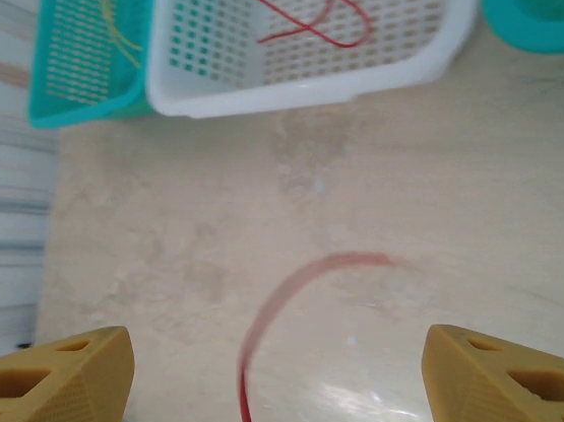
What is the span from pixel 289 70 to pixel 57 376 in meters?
0.35

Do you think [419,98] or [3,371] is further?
[419,98]

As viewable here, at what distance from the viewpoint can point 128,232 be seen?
52.9 centimetres

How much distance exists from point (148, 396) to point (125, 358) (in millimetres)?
444

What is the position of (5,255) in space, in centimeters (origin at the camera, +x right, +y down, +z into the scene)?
(-48.5, 7.8, 68.9)

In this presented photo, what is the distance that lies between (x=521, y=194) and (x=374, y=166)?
10.7 centimetres

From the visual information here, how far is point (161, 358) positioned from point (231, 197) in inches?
8.38

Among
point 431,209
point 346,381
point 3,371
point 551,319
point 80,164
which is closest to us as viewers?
point 3,371

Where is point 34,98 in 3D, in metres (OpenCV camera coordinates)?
(-0.320, -0.145, 0.502)

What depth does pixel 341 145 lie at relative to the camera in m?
0.35

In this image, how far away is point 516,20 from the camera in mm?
178

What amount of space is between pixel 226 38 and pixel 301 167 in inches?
5.85

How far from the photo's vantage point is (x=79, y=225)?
0.61 m

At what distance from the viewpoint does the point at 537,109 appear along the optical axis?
261 millimetres

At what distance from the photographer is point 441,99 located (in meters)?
0.30

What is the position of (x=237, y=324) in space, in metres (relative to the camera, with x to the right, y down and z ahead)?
(-0.045, 0.113, 0.403)

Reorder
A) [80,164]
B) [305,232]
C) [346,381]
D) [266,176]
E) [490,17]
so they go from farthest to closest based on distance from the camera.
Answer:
[80,164], [266,176], [305,232], [346,381], [490,17]

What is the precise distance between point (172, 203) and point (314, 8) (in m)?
0.27

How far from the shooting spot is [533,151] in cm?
26.1

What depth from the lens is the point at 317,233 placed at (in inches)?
13.97

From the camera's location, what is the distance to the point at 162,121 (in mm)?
506

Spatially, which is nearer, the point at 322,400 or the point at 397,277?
the point at 397,277

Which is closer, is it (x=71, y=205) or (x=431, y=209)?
(x=431, y=209)
